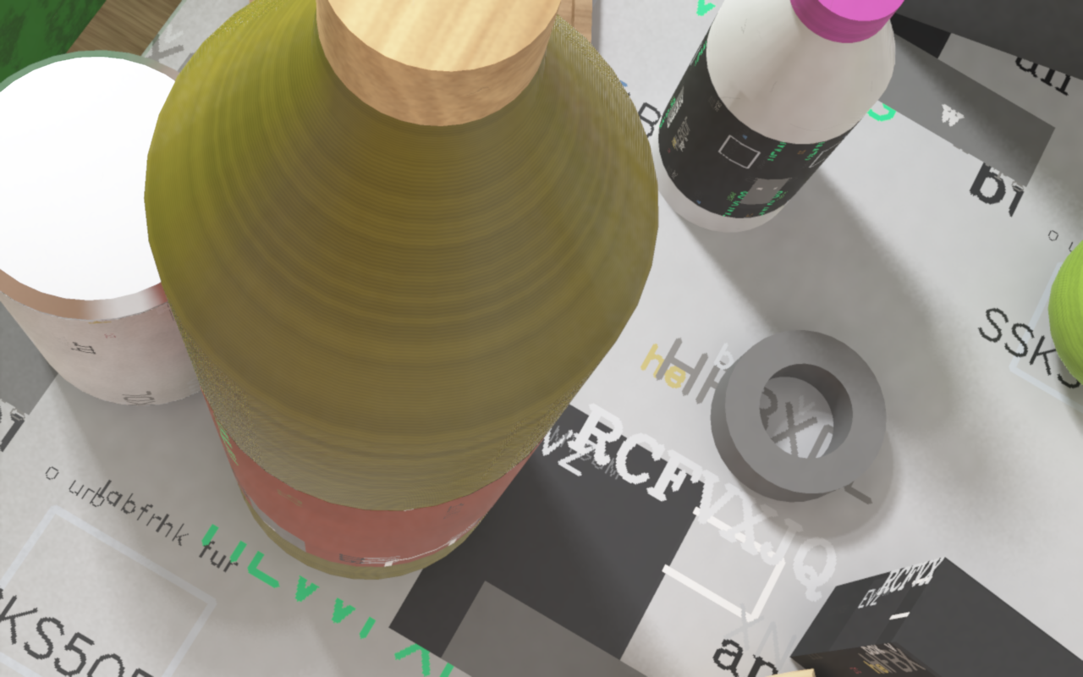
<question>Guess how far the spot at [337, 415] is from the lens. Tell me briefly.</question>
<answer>Around 23 centimetres.</answer>
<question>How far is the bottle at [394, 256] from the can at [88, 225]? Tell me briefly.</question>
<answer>18 centimetres</answer>
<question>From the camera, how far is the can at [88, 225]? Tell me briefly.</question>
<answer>That's 36 centimetres.</answer>
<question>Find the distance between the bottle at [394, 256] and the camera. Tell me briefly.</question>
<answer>Maybe 20 centimetres.</answer>
